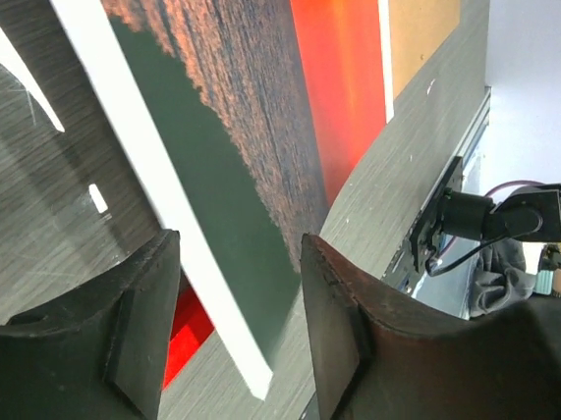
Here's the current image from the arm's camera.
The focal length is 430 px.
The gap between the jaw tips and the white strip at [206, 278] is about 4.8 cm.
